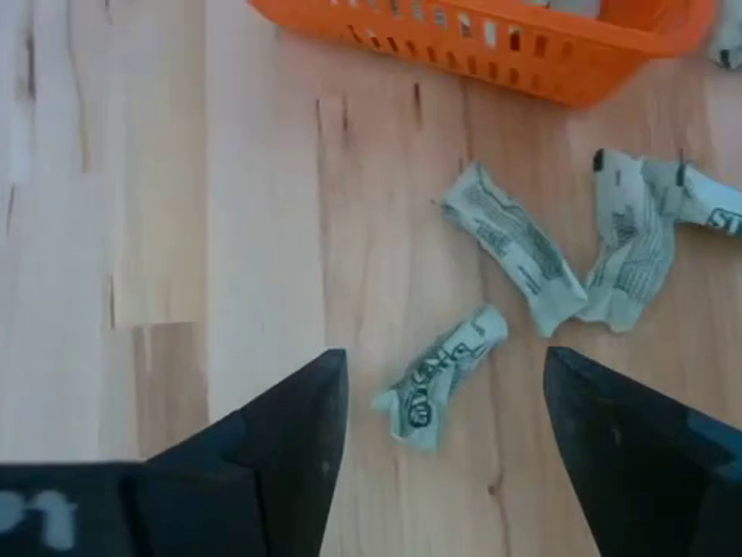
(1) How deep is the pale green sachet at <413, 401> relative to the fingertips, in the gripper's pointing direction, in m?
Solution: About 0.036 m.
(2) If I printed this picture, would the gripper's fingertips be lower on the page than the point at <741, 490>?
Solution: No.
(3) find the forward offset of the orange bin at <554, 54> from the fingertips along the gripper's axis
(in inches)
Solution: About 1.9 in.
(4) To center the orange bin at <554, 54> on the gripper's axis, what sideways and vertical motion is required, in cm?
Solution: 2.9 cm right / 6.7 cm up.
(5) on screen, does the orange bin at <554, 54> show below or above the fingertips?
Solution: Above.
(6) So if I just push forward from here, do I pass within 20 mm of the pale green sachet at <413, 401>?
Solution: No.
